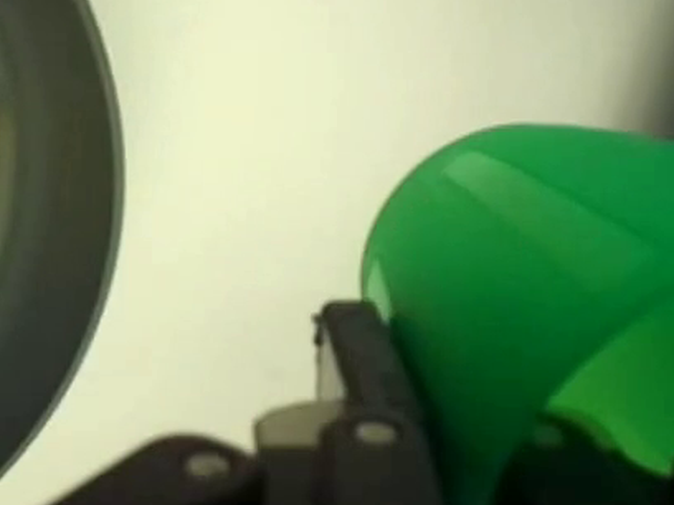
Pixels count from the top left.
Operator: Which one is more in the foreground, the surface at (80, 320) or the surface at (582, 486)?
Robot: The surface at (582, 486)
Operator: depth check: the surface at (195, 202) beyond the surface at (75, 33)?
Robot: Yes
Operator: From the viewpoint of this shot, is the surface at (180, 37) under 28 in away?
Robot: Yes
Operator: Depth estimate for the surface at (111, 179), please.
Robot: Approximately 10.6 in
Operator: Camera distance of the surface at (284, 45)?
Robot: Approximately 12.0 in
